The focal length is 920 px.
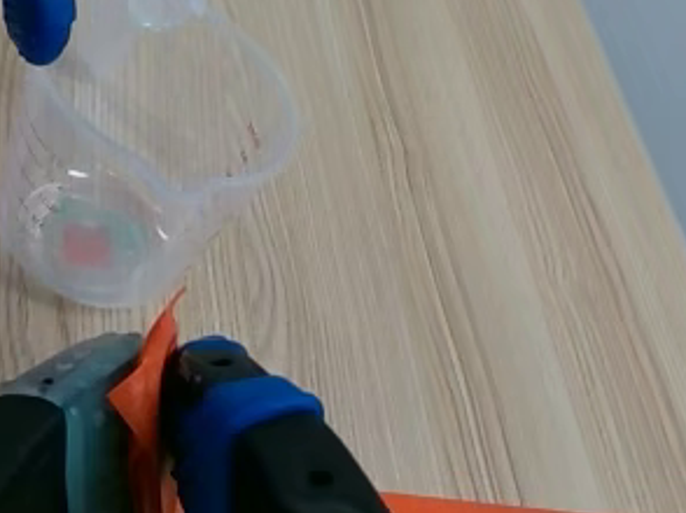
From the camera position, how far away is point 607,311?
51.0cm

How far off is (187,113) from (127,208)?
14.5cm

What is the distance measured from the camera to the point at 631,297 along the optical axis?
53.1cm

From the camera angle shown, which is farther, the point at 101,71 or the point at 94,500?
the point at 101,71

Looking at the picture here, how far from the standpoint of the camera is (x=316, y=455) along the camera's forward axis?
0.094 m

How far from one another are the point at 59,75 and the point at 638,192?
14.74 inches

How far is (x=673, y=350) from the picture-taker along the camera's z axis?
0.522 metres

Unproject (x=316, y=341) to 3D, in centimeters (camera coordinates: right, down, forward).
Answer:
(-1.2, 3.6, 38.4)

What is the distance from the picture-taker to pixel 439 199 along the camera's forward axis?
0.490m

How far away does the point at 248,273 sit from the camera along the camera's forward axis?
38.6 centimetres

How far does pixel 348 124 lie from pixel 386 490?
0.679 ft

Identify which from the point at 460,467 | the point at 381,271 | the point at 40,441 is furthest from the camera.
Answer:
the point at 381,271

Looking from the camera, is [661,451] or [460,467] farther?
[661,451]

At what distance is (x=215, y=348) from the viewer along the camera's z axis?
119mm

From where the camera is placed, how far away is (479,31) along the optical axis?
62.0cm

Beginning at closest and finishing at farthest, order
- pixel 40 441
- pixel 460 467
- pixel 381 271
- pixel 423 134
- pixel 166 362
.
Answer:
pixel 40 441, pixel 166 362, pixel 460 467, pixel 381 271, pixel 423 134

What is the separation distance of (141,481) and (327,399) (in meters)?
0.254

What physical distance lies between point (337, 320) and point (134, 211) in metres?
0.132

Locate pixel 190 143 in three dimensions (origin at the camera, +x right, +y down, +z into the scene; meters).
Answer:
(-0.069, -0.050, 0.413)

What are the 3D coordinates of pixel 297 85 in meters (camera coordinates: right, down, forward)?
(-0.024, -0.088, 0.484)

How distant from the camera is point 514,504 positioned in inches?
15.29

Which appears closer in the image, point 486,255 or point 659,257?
point 486,255
